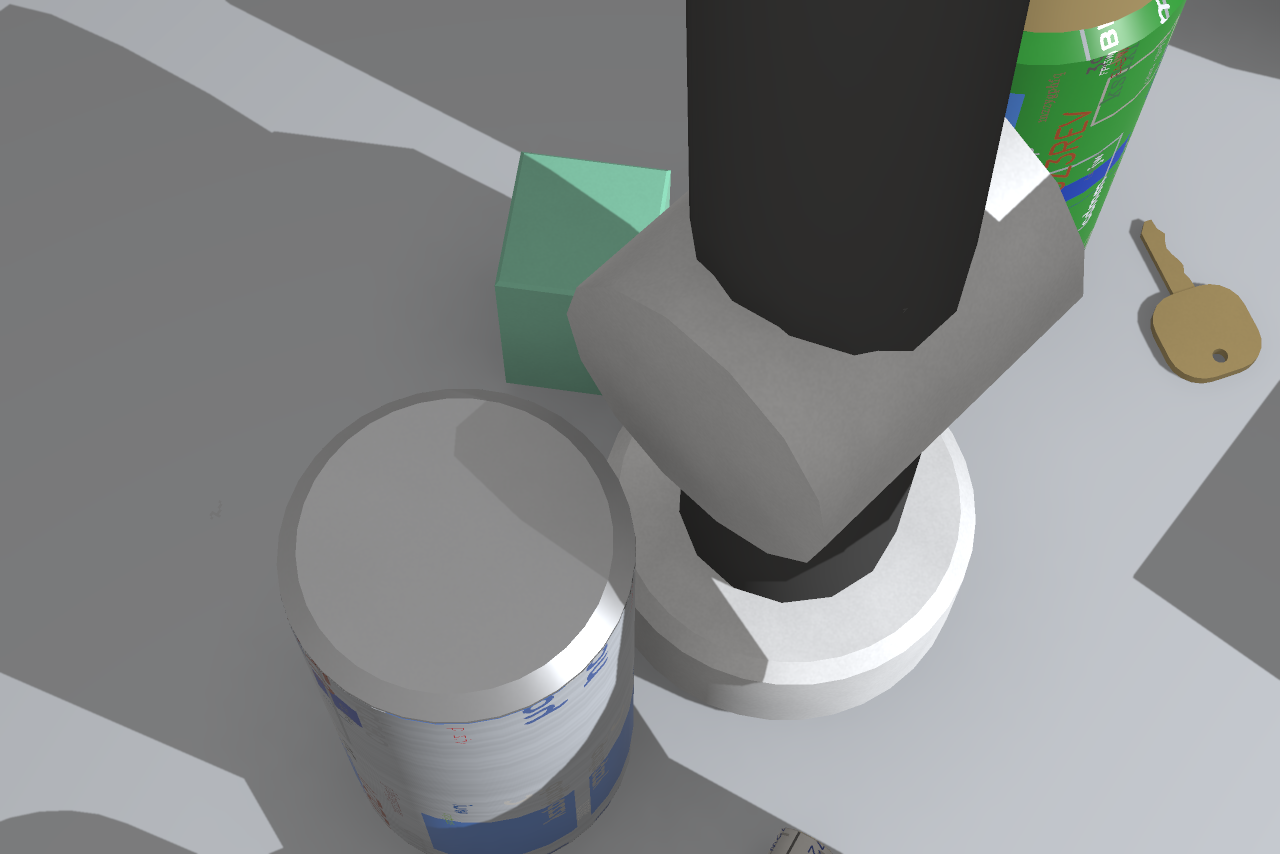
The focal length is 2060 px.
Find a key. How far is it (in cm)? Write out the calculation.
Position in the image: (1198, 321)
Opposite edges: (1147, 221), (1228, 376)
Apparent size = sqrt((1228 - 1147)**2 + (376 - 221)**2) = 175 px
Real size ~ 4.8 cm
Depth = focal length * real size / apparent size = 2060 * 4.8 / 175 = 56.5 cm
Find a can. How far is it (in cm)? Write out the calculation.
Position in the image: (468, 618)
Opposite edges: (288, 621), (634, 621)
Apparent size = 634 - 288 = 346 px
Real size ~ 6.4 cm
Depth = focal length * real size / apparent size = 2060 * 6.4 / 346 = 38.1 cm
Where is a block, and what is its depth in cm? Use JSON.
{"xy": [561, 253], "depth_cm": 48.0}
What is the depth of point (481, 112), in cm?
56.0
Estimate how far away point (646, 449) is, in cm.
40.7
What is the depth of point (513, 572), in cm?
37.3
